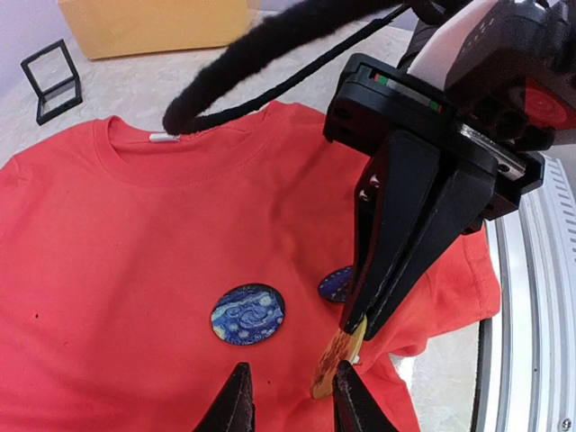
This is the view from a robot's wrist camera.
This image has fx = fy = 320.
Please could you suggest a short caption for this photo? Robot gripper above a red shirt
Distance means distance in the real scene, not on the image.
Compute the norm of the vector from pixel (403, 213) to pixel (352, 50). ~353 mm.
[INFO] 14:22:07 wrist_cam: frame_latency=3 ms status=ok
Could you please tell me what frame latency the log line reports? The log line reports a frame latency of 3 ms.
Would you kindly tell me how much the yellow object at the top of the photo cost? I'm sorry, but the photo doesn't show what the yellow object cost.
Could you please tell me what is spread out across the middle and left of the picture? It is a red garment that looks like a T-shirt, laid out flat.
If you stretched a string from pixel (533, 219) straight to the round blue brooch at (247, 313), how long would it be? ~255 mm.
